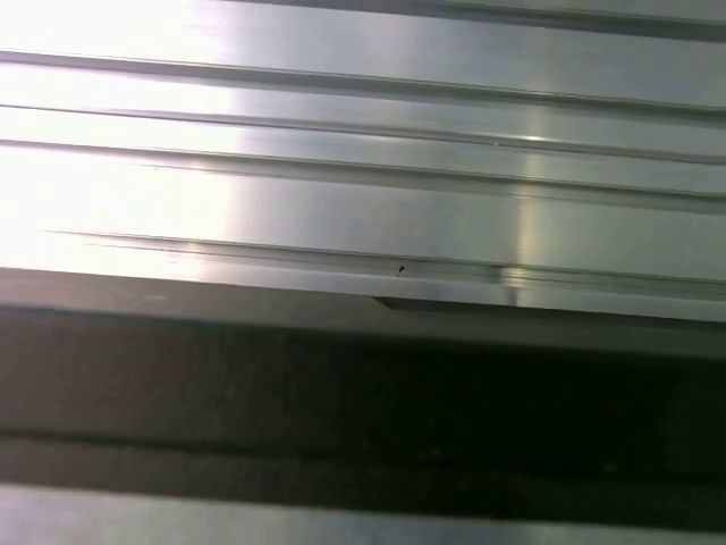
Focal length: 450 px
Is the gap between the camera and pixel column 625, row 69 smaller than 100 millimeters? Return a boolean. False
How far do you reckon pixel column 229, row 140 is from pixel column 414, row 126? Approx. 84 millimeters
Where along the depth axis is pixel column 200, row 23, counting from the camera? Approx. 194 millimeters
What is the true 3D distance from pixel column 200, row 23 to pixel column 444, row 279? Approx. 158 millimeters
